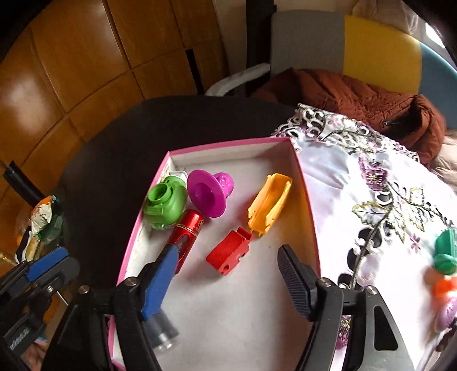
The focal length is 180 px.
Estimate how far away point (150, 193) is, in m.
0.193
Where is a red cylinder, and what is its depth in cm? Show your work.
Location: (187, 231)
Endpoints: (170, 234), (192, 245)
Size in the image = √((192 − 170)² + (245 − 234)²) = 25 px
Physical size ≈ 2.5 cm
Distance = focal length × physical size ÷ size in the image = 180 × 2.5 ÷ 25 = 18.0 cm
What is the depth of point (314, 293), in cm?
6.5
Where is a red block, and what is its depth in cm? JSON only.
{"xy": [229, 252], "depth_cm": 14.1}
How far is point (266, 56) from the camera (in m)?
0.697
